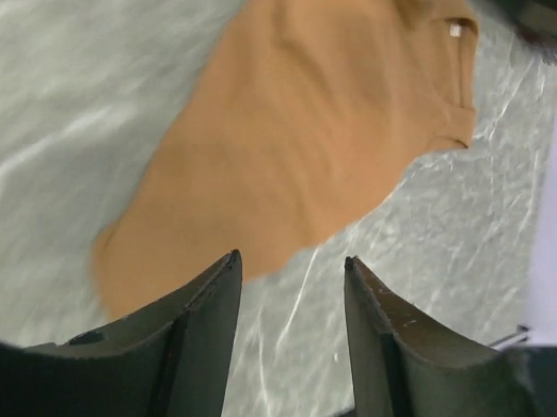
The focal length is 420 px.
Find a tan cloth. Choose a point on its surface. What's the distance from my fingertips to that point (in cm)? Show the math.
Where the fingertips would meet: at (292, 264), depth ~ 14.9 cm
Tan cloth: at (337, 79), depth ~ 37.7 cm
Forward = object depth - fingertip depth = 37.7 - 14.9 = 22.8 cm
Right of the fingertips ~ 3.2 cm
Down from the fingertips ~ -14.0 cm
Straight-line distance = sqrt(forward**2 + right**2 + down**2) = sqrt(22.8**2 + 3.2**2 + (-14.0)**2) = 26.9 cm
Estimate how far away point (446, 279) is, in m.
0.549
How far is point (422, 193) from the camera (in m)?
0.482
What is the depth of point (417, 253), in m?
0.499
